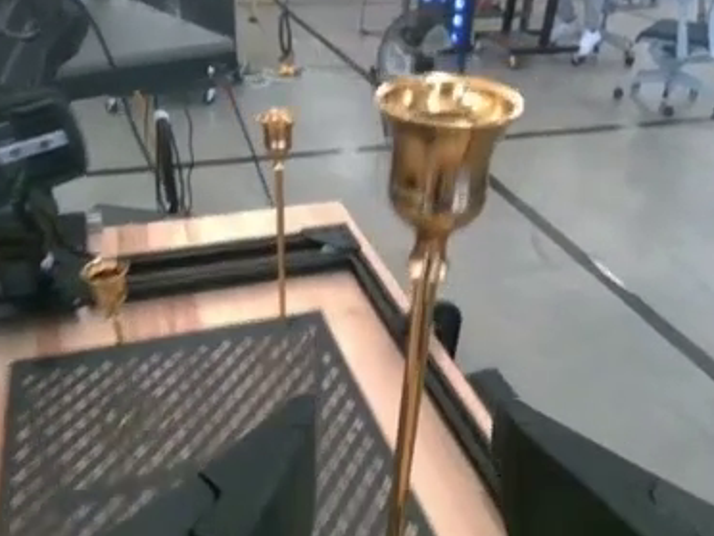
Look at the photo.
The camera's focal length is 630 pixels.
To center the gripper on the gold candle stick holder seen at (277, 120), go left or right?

Left.

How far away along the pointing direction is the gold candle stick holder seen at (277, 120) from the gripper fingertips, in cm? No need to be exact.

44 cm.

